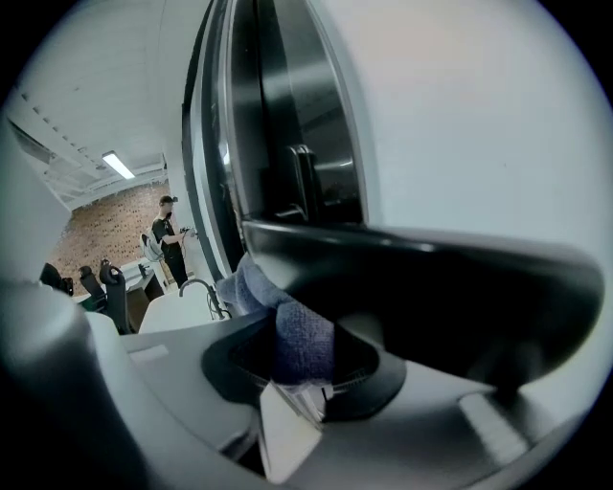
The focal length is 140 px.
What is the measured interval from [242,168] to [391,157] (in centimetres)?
10.4

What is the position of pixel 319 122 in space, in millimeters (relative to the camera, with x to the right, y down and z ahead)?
(8, -74, 75)

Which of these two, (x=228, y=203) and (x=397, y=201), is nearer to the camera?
(x=397, y=201)

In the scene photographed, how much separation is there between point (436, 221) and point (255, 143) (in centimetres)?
13.5

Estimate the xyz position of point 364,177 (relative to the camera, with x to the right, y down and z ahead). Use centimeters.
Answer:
(3.4, -3.7, 7.7)

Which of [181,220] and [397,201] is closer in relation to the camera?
[397,201]

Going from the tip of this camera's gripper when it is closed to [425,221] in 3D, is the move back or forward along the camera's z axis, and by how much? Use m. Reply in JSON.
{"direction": "back", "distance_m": 0.042}

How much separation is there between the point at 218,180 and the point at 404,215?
0.532 feet

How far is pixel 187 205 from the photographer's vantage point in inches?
77.23

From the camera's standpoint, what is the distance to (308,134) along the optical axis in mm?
82

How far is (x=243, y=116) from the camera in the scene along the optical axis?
0.091 meters

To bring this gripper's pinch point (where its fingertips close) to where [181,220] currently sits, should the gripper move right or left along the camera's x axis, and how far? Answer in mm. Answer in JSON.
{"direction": "left", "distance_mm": 2078}

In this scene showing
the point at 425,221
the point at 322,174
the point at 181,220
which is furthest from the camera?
the point at 181,220

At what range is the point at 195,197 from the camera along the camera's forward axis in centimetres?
129.6

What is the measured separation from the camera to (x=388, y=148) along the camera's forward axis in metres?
0.065

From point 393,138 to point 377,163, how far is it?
1.6 cm

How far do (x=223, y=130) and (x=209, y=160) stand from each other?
0.131 ft

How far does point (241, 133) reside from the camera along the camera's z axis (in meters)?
0.095

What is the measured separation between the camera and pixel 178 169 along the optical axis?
1.785 m

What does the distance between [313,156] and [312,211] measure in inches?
1.44

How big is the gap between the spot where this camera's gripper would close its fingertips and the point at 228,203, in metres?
0.114

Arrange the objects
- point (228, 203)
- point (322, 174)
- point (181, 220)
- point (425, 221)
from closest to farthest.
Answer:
point (425, 221)
point (322, 174)
point (228, 203)
point (181, 220)

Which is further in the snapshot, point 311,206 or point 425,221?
point 311,206

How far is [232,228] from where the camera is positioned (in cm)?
14.0

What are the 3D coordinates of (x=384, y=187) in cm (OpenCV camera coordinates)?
(4.5, -3.1, 7.4)

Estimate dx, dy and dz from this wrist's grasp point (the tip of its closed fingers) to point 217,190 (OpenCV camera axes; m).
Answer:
(-0.085, -0.105, 0.025)

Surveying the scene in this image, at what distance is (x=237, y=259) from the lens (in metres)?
0.149
